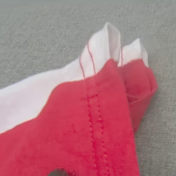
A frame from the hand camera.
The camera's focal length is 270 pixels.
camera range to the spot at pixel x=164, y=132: 14 centimeters.
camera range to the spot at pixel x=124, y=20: 22 centimeters.
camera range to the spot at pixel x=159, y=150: 13 centimeters.
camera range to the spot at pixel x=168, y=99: 15 centimeters.
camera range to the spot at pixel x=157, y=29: 20 centimeters.
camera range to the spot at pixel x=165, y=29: 20 centimeters.
